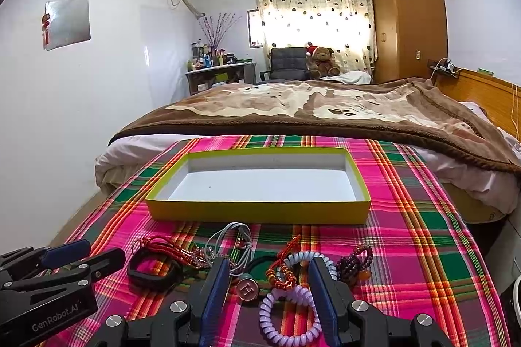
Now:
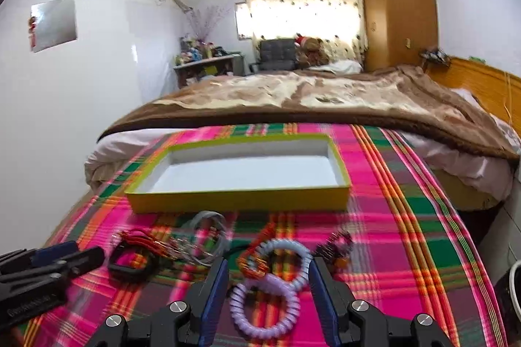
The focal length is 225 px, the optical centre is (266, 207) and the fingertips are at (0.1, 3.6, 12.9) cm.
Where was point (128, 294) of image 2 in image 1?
[149, 301]
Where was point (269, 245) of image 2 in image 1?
[295, 257]
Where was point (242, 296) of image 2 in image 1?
[270, 306]
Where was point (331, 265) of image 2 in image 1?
[353, 277]
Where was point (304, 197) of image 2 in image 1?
[327, 211]
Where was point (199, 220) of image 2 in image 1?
[225, 230]
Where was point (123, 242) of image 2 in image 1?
[144, 249]
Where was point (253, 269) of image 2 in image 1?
[280, 280]
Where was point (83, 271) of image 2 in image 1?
[103, 275]
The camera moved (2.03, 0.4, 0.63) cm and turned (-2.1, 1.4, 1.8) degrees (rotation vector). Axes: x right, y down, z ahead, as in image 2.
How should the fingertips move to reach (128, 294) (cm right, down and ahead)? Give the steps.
Match in image 1: (149, 301)
Lens distortion: too large to triangulate
Depth ≈ 17.7 cm
Right of the camera ≈ -13.5 cm
Down from the camera ≈ 8.4 cm
From the fingertips = (right, down, depth) − fingertips = (-13.5, 8.4, 17.7) − (0.1, 3.6, 12.9) = (-13.6, 4.8, 4.8) cm
Between the fingers? no
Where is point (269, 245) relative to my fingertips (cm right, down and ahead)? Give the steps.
Match in image 1: (295, 257)
Lens distortion: small
Without the rotation = (295, 257) rotated by (2.1, -1.4, -1.8) degrees = (291, 247)
Shift in x = 291 − 269 = 22 px
Pixels from centre = 291 − 266 = 25 px
Depth = (focal length × move right − pixels from centre × move ahead) ÷ shift = (225 × 2.03 − 25 × 0.63) ÷ 22 = (456.75 − 15.75) ÷ 22 = 441 ÷ 22 = 20.0 cm
Right of the camera = (x − centre x) × depth ÷ focal length = (269 − 266) × 20.0 ÷ 225 = 0.3 cm
Down from the camera = (y − centre y) × depth ÷ focal length = (245 − 207) × 20.0 ÷ 225 = 3.4 cm
From the fingertips = (right, down, depth) − fingertips = (0.3, 3.4, 20.0) − (0.1, 3.6, 12.9) = (0.2, -0.2, 7.1) cm
Between the fingers? no
